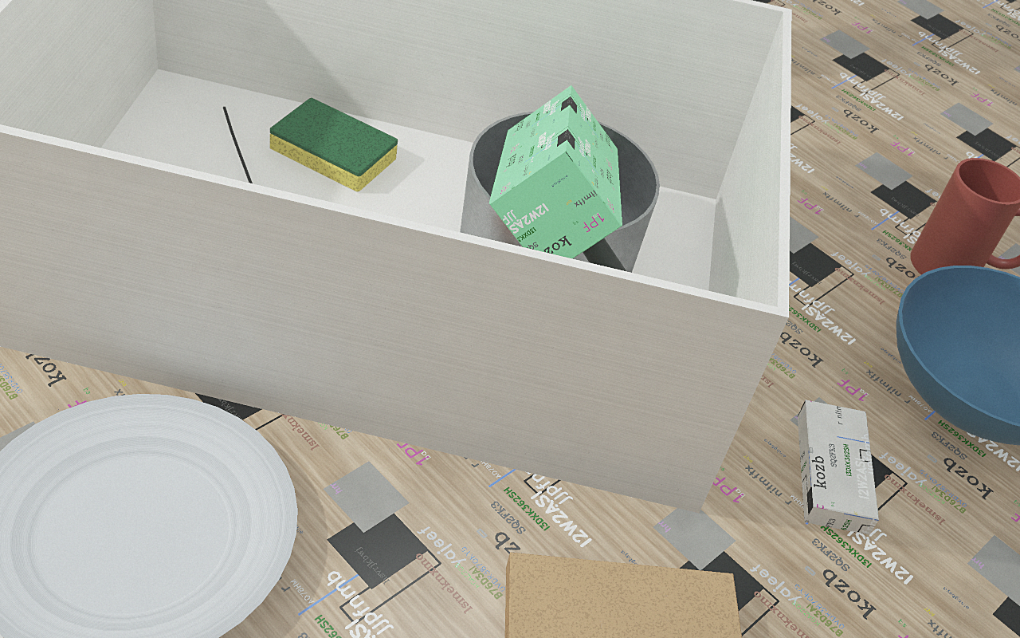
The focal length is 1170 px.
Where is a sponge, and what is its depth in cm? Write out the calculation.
Location: (333, 143)
Edge pixels: (283, 118), (384, 169)
Apparent span = √((384 − 283)² + (169 − 118)²) = 113 px
True span ≈ 11.0 cm
Distance = focal length × true span ÷ apparent span = 1170 × 11.0 ÷ 113 = 113.9 cm
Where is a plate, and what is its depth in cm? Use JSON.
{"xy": [140, 521], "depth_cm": 83.0}
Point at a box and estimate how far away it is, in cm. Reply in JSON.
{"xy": [559, 179], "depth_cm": 85.7}
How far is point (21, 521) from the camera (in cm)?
81.1
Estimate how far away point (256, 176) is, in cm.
110.8
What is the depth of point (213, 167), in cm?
110.8
